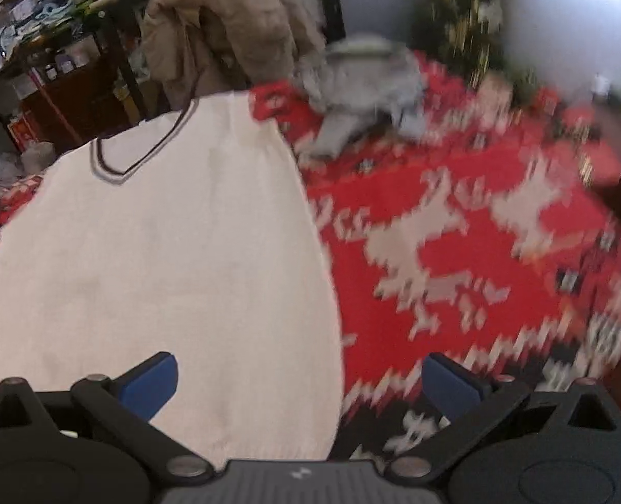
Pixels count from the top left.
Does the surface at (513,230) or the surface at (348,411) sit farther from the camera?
Measured from the camera, the farther of the surface at (513,230) and the surface at (348,411) is the surface at (513,230).
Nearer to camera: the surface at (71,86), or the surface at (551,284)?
Of the two, the surface at (71,86) and the surface at (551,284), the one nearest the camera is the surface at (551,284).
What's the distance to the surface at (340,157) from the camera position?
The distance from the camera to the surface at (340,157) is 15.3 in.
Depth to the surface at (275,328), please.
The distance between the camera and the surface at (275,328) comes out to 10.0 in.
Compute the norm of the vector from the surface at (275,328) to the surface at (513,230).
The distance separating the surface at (275,328) and the surface at (513,230) is roughly 8.0 in.
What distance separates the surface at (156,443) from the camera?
Relative to the camera, the surface at (156,443) sits at a depth of 2.3 in.
